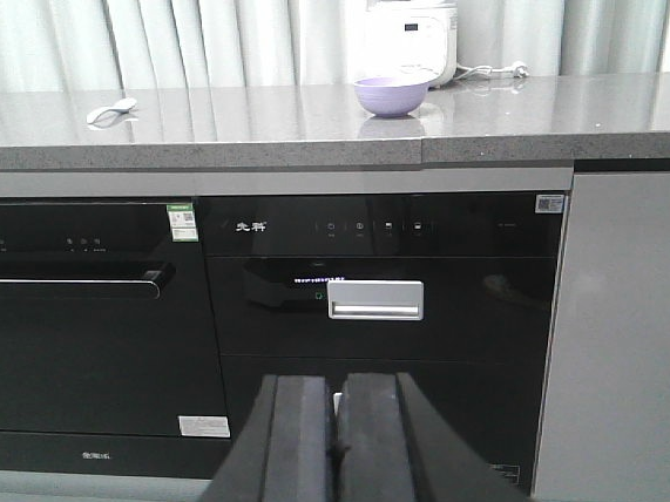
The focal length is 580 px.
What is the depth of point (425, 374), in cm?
105.9
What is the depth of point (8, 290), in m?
1.040
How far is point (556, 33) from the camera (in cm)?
136.3
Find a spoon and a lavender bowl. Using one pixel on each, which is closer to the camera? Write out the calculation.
Spoon: pixel (130, 102), depth ≈ 121.3 cm
Lavender bowl: pixel (386, 96), depth ≈ 98.0 cm
Comparison: 98.0 < 121.3
Closer to the camera: lavender bowl
